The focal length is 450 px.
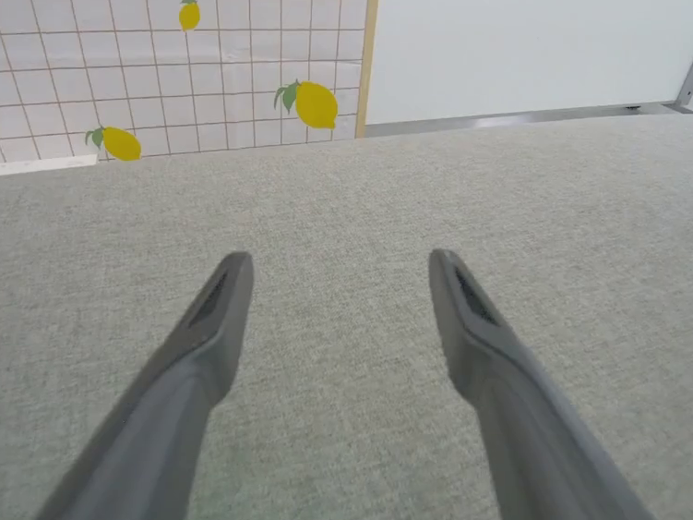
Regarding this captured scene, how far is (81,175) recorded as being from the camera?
0.239 metres

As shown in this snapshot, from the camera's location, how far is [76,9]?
22.89 inches

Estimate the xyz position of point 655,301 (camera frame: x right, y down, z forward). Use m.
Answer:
(0.127, 0.017, 0.190)

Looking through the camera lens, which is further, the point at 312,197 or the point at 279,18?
the point at 279,18

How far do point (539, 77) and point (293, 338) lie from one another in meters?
1.235

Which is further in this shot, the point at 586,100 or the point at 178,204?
the point at 586,100

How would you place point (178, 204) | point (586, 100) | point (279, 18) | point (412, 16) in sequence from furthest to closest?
point (586, 100)
point (412, 16)
point (279, 18)
point (178, 204)

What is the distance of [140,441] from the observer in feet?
0.207

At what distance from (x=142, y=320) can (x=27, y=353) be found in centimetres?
3.6

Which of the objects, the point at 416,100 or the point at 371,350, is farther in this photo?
the point at 416,100

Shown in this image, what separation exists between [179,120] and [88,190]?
1.845 ft

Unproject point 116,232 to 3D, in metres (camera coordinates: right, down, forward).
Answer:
(-0.103, -0.013, 0.196)

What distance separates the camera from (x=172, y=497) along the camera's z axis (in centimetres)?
6.5

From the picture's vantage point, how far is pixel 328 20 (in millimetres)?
720

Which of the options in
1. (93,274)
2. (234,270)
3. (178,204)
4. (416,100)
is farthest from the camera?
(416,100)

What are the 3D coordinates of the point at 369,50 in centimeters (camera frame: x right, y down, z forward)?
(4.0, -37.2, 77.9)

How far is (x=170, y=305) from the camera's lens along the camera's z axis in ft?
0.534

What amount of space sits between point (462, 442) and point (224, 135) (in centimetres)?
74.4

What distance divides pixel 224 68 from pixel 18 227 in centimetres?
59.3

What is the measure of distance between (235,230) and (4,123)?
66.5 cm

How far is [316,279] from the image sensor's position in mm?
180

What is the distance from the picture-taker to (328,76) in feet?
2.556

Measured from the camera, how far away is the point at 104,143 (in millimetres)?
711
